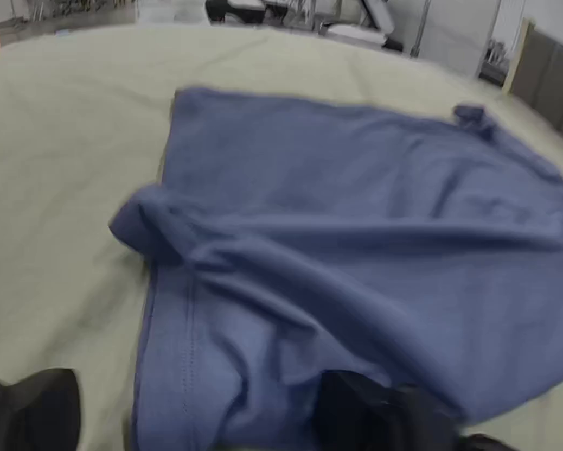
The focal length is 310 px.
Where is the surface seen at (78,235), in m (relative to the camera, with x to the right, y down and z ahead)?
(-0.119, 0.006, 0.154)

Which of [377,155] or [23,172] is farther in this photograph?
[377,155]

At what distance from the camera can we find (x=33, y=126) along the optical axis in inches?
9.36

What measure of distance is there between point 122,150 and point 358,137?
0.732 feet

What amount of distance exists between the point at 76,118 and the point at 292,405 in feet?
1.05

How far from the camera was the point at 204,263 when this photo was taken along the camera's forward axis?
0.524 feet

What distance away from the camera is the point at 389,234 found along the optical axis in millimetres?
214

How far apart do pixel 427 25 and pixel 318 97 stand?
3.58 meters

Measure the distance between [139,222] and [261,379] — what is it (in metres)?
0.11

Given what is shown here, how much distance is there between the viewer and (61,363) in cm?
10.2

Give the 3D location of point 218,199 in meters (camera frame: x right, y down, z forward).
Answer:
(-0.041, -0.017, 0.197)

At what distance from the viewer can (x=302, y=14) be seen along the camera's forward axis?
415.6cm

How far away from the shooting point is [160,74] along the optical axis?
1.236 feet

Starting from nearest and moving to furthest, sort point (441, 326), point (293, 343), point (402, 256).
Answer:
point (293, 343) < point (441, 326) < point (402, 256)

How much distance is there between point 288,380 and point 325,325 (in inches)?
1.79

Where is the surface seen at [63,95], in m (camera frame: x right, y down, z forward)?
(-0.265, -0.174, 0.300)

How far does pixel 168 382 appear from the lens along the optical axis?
0.11 metres

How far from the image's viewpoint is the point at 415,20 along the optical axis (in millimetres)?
2964

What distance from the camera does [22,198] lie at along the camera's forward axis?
16.5 centimetres

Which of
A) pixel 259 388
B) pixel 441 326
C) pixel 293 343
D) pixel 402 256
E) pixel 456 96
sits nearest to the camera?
pixel 259 388

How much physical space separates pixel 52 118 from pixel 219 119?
18.5 centimetres

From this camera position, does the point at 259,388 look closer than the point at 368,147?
Yes

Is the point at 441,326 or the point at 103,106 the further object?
the point at 103,106
